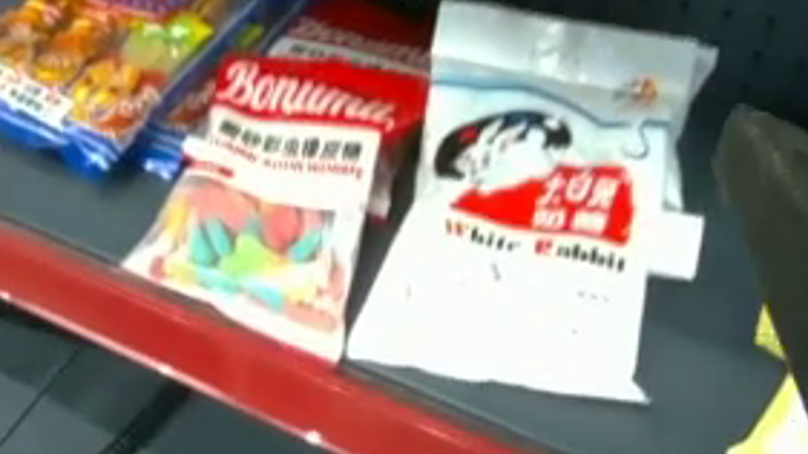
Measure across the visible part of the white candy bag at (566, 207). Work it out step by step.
Real span ≈ 13.7 cm
Edges: (417, 182), (686, 228)
Span in the image = √((686 − 417)² + (228 − 182)²) = 273 px
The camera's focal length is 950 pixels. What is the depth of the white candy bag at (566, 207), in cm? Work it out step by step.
Depth = focal length × real span ÷ span in the image = 950 × 13.7 ÷ 273 = 47.7 cm
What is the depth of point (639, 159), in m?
0.492
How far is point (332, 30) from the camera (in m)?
0.643
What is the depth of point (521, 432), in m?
0.441
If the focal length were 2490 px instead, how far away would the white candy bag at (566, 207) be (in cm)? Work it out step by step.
Depth = focal length × real span ÷ span in the image = 2490 × 13.7 ÷ 273 = 125.0 cm
